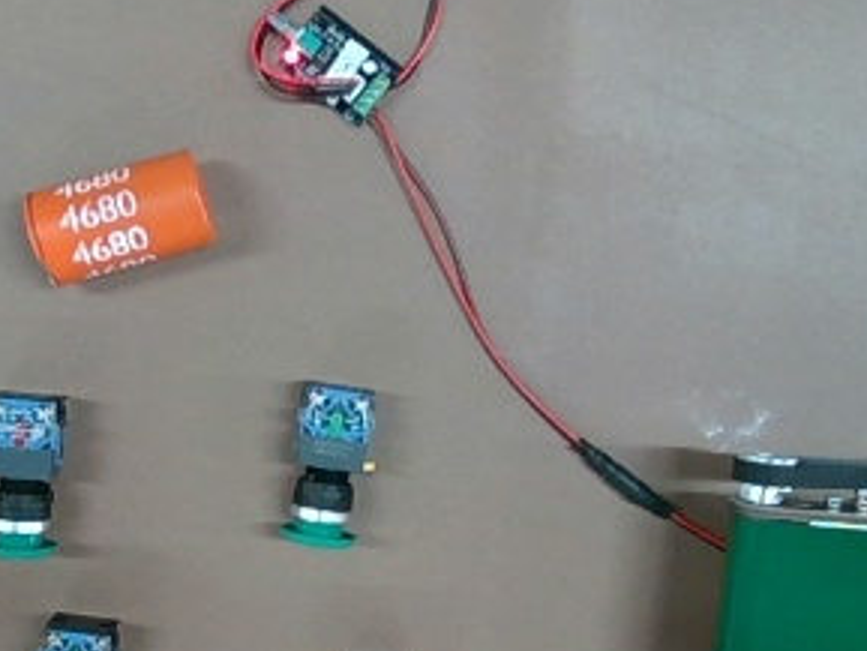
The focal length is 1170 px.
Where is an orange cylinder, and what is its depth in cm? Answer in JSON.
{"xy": [112, 220], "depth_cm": 52.3}
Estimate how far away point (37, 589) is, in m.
0.59
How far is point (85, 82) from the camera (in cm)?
55.7
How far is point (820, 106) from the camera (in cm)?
56.4
